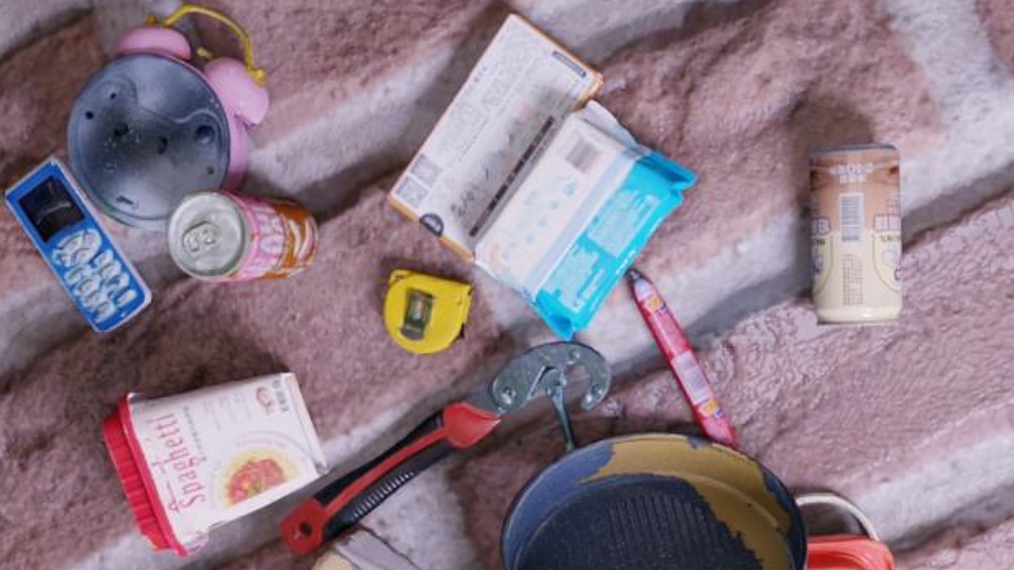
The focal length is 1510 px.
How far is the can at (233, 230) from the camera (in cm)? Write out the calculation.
Opposite edges: (166, 234), (317, 234)
Actual span ≈ 10.0 cm
Span in the image = 317 − 166 = 151 px
Depth = focal length × actual span / span in the image = 1510 × 10.0 / 151 = 100.0 cm
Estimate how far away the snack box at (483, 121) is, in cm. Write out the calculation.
Opposite edges: (559, 43), (426, 228)
Actual span ≈ 15.5 cm
Span in the image = √((559 − 426)² + (228 − 43)²) = 228 px
Depth = focal length × actual span / span in the image = 1510 × 15.5 / 228 = 102.7 cm
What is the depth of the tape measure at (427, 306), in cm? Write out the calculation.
Opposite edges: (382, 310), (469, 310)
Actual span ≈ 6.1 cm
Span in the image = 469 − 382 = 87 px
Depth = focal length × actual span / span in the image = 1510 × 6.1 / 87 = 105.9 cm
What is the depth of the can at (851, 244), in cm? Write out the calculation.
Opposite edges: (855, 144), (861, 322)
Actual span ≈ 11.7 cm
Span in the image = √((861 − 855)² + (322 − 144)²) = 178 px
Depth = focal length × actual span / span in the image = 1510 × 11.7 / 178 = 99.3 cm
